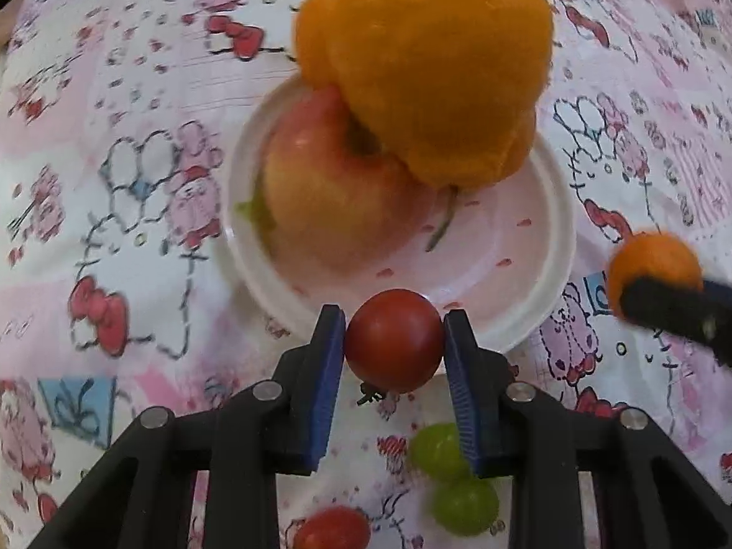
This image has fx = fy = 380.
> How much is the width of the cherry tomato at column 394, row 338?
1.2 in
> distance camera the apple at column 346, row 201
5.7 in
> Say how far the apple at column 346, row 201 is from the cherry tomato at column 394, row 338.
2.2 in
